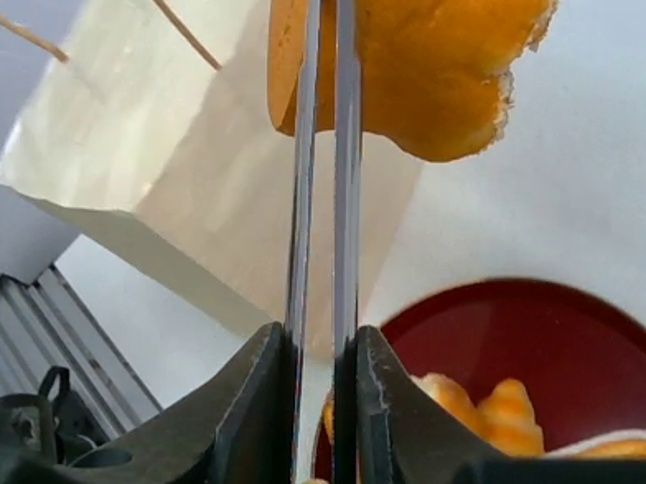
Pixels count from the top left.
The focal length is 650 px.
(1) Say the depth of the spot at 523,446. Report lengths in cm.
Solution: 44.9 cm.
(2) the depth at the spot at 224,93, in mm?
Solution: 390 mm.
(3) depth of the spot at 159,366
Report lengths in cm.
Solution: 67.5 cm.
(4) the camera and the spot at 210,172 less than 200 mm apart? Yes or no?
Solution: No.
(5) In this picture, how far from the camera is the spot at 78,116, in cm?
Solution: 40.1 cm.
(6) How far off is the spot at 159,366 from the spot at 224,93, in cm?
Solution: 37.7 cm.
